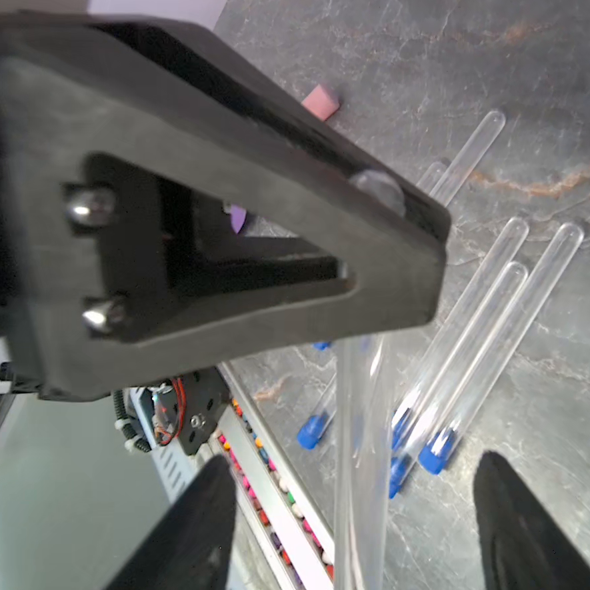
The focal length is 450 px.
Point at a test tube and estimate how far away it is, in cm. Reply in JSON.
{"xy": [497, 349], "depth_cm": 27.1}
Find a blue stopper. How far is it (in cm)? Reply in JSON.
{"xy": [315, 427], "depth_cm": 32.9}
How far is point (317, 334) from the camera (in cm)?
8.5
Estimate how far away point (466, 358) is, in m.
0.281
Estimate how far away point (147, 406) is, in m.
0.477
